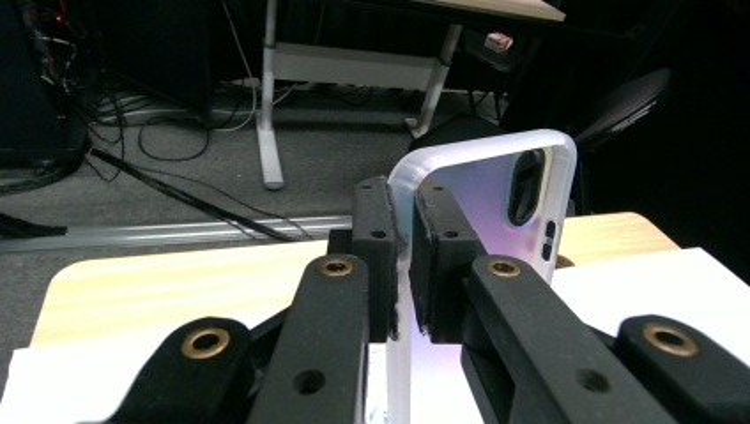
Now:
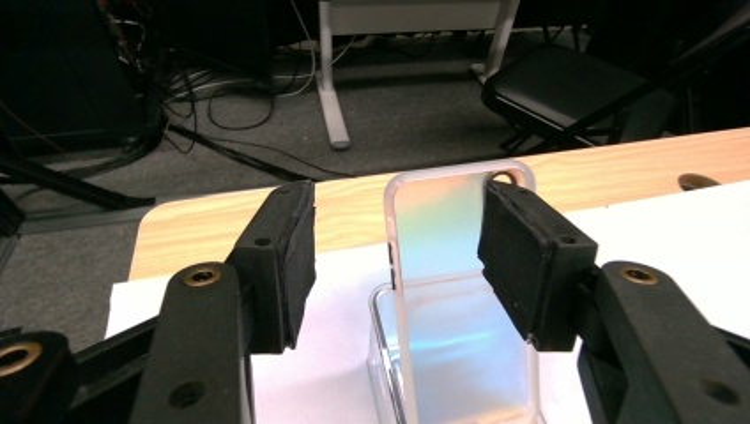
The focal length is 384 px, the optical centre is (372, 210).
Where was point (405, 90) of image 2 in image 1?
[343, 137]
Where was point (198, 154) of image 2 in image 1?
[123, 183]
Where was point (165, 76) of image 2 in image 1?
[93, 98]
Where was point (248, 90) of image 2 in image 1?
[184, 122]
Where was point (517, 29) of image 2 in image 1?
[449, 89]
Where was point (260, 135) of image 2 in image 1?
[193, 168]
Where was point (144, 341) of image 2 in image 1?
on the gripper
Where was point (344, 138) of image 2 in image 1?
[278, 179]
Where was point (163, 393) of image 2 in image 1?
on the gripper
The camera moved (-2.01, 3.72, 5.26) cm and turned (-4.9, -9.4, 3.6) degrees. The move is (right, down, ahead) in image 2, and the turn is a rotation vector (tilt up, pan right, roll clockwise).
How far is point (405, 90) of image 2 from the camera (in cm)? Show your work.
Same point in image 1: (343, 137)
Lens distortion: small
Corrected for the turn = (343, 137) rotated by (4.9, 9.4, -3.6) degrees = (401, 102)
Shift in y = 102 - 90 = 12 px
Pixels from centre = 102 - 210 = -108 px
Depth = (focal length * move down - pixels from centre * move ahead) / shift = (384 * 3.72 - (-108) * 5.26) / 12 = (1428.48 - (-568.08)) / 12 = 1996.56 / 12 = 166.4 cm
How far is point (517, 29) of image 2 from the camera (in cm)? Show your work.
Same point in image 1: (449, 89)
Lens distortion: small
Corrected for the turn = (449, 89) rotated by (4.9, 9.4, -3.6) degrees = (512, 38)
Shift in y = 38 - 29 = 9 px, too small to triangulate
Depth ~ 205.8 cm
